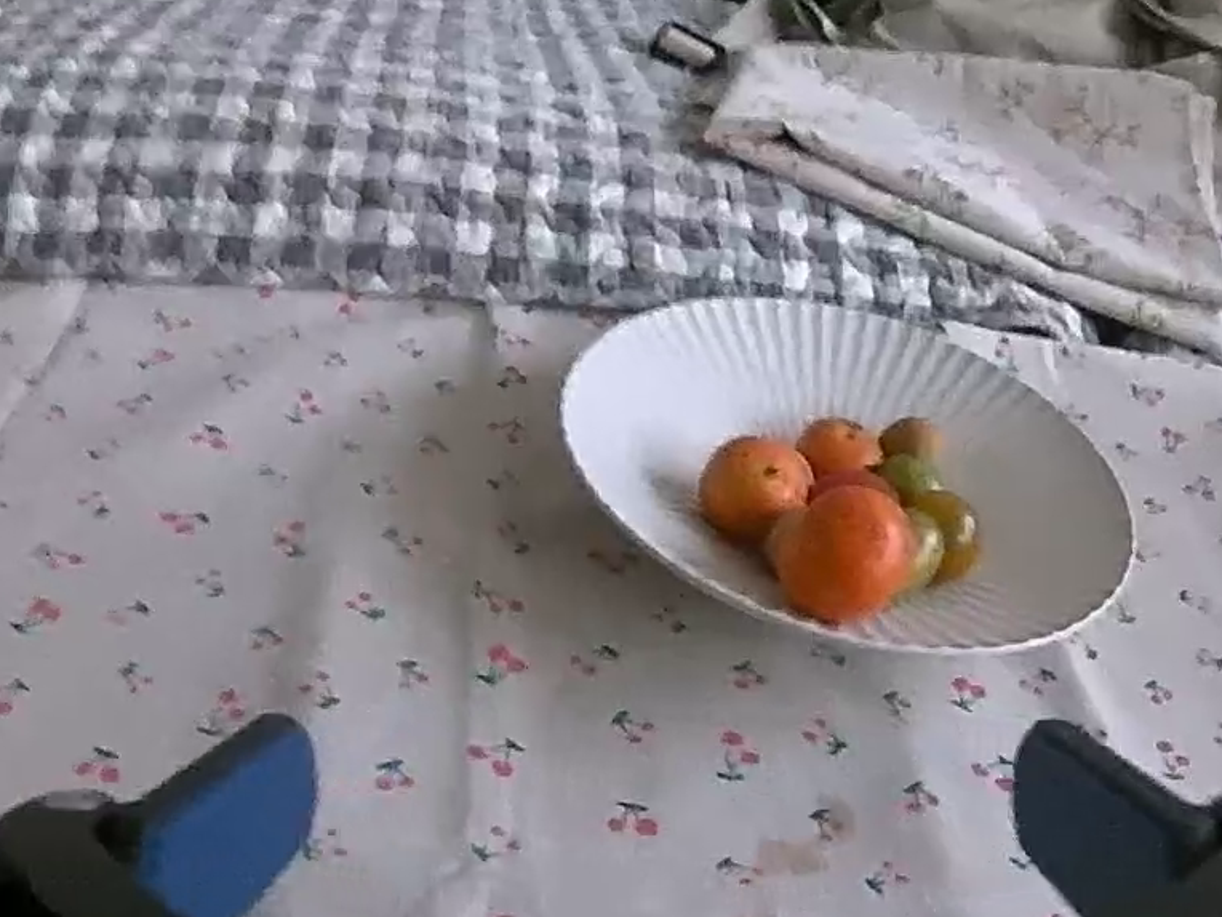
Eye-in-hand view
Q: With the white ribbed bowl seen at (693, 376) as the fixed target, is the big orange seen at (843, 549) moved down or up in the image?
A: up
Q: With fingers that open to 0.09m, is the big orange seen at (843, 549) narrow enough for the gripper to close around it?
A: Yes
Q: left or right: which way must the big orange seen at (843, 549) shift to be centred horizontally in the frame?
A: left
